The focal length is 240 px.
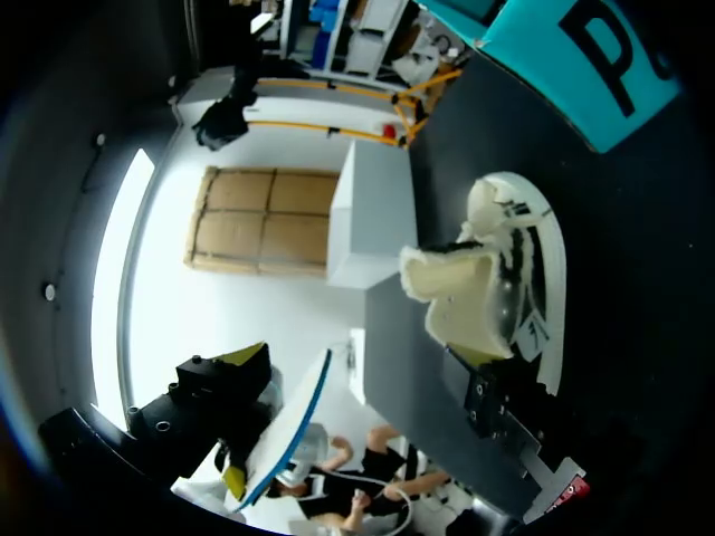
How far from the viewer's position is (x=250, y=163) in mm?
1743

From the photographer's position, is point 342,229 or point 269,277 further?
point 269,277

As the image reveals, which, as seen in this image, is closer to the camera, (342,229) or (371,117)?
(342,229)

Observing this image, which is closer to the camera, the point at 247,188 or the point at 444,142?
the point at 444,142

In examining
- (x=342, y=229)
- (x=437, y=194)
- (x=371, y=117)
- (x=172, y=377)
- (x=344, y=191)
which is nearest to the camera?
(x=437, y=194)

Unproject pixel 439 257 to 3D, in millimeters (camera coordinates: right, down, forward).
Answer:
(53, -5, 151)

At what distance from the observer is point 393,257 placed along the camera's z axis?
45.2cm

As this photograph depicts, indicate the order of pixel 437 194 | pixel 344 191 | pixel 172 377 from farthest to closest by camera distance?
pixel 172 377, pixel 344 191, pixel 437 194

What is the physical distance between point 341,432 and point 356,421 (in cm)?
14.7

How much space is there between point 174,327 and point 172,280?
1.156 ft

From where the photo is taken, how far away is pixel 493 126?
0.247m

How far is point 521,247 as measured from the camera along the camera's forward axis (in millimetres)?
159

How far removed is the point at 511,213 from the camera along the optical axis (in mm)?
166

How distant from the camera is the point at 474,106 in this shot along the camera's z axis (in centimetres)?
27.9

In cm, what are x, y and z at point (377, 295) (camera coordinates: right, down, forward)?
(5.3, 9.1, 69.8)

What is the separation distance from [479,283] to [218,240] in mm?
1655

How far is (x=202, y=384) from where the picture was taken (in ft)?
0.204

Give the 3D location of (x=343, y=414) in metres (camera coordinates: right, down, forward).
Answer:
(-0.111, 1.069, 1.440)

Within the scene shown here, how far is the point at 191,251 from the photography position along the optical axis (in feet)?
4.494

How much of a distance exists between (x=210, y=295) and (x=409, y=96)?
2.389 meters

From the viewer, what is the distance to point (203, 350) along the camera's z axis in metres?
1.315

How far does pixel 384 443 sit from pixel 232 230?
5.634ft

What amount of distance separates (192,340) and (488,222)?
1807 mm
